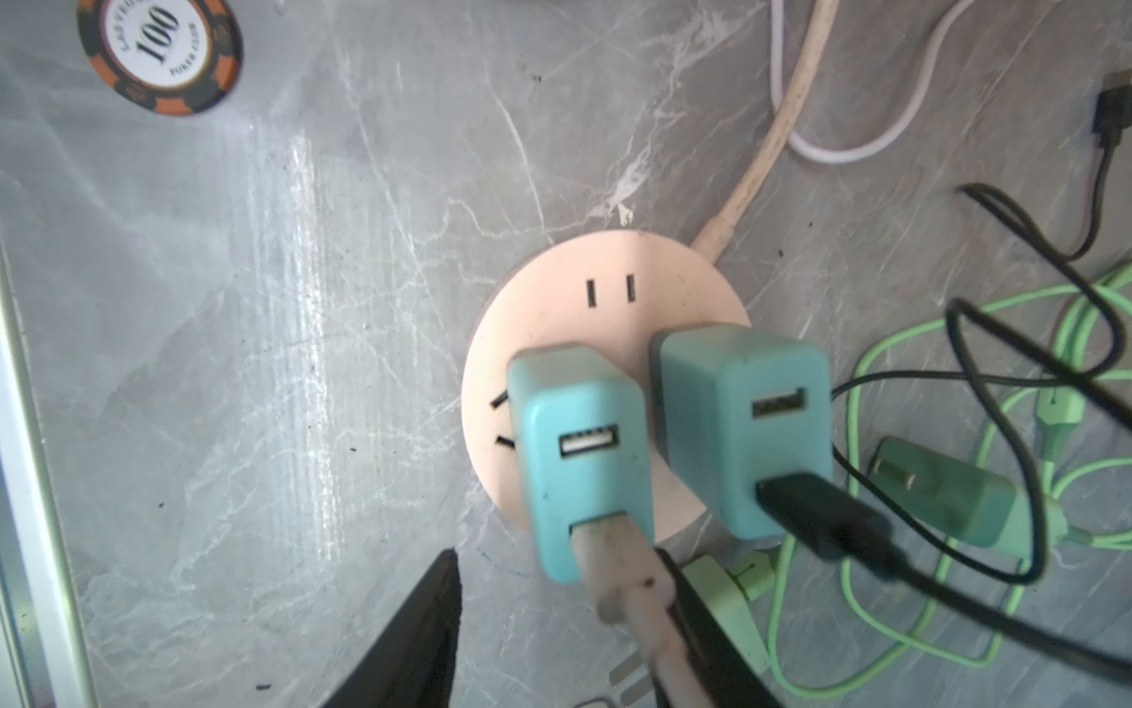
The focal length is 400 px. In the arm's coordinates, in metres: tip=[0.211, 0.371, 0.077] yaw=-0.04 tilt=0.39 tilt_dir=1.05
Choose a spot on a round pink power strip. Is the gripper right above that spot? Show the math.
Round pink power strip: at (551, 288)
Where the gripper would land: (526, 464)
Error right in the picture ≈ 0.003 m
Error up in the picture ≈ 0.063 m
Picture right, in the arm's axes = (cos(yaw), sin(yaw)) = (cos(-0.04), sin(-0.04)) = (0.999, -0.040)
Picture up, in the arm's axes = (-sin(yaw), cos(yaw)) = (0.040, 0.999)
Move = error right * picture right + error up * picture up = 0.003 * (0.999, -0.040) + 0.063 * (0.040, 0.999) = (0.006, 0.063) m
Target = tip + move = (0.211, 0.371) + (0.006, 0.063) = (0.217, 0.434) m
Length of the move = sqrt(0.006^2 + 0.063^2) = 0.063 m
Lined up (within 0.02 m)? 0.063 >= 0.02, so no
